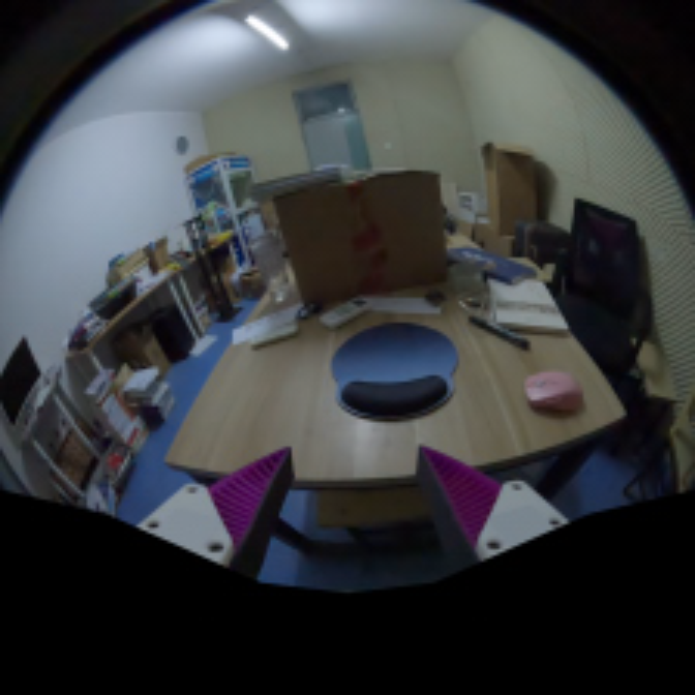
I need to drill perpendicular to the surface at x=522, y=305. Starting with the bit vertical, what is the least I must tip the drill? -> 1 deg.
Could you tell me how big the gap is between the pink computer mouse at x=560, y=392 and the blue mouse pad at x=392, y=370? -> 0.11 m.
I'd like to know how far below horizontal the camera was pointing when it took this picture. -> 35 deg.
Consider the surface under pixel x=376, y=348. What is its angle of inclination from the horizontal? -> 1 deg.
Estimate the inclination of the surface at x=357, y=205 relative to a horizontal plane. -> 88 deg.
